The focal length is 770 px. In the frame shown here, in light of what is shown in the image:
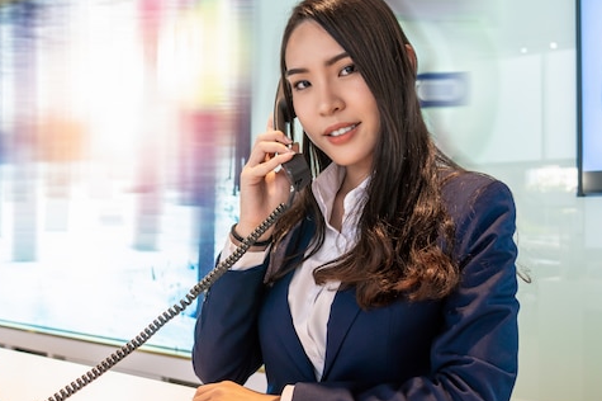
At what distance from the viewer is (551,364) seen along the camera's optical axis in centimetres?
259

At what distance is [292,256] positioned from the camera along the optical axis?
155 centimetres

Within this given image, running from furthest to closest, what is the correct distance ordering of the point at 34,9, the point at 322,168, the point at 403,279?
the point at 34,9 > the point at 322,168 > the point at 403,279

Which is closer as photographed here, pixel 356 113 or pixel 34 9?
pixel 356 113

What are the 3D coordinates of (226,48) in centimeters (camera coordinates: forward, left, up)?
(358, 35, 70)

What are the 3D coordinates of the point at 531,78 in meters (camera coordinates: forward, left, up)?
(2.64, -0.78, 0.42)

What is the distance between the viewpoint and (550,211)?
8.54ft

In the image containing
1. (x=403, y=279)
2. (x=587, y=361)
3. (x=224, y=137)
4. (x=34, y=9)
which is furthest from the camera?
(x=34, y=9)

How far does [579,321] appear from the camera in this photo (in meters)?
2.53

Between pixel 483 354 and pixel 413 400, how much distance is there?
0.14 metres

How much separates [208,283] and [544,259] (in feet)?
4.93

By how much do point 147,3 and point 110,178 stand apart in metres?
0.92

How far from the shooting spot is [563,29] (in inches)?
101

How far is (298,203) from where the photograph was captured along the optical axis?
163cm

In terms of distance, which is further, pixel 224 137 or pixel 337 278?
pixel 224 137

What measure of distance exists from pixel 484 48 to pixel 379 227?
61.1 inches

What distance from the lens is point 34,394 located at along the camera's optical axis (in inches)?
61.5

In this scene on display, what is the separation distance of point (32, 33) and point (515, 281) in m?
4.00

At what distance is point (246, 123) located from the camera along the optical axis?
350cm

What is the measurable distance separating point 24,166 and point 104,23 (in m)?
1.10

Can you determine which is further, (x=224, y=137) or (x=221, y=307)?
(x=224, y=137)

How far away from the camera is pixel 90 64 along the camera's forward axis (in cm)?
421

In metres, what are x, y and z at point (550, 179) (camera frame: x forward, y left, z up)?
(2.60, -0.84, 0.07)
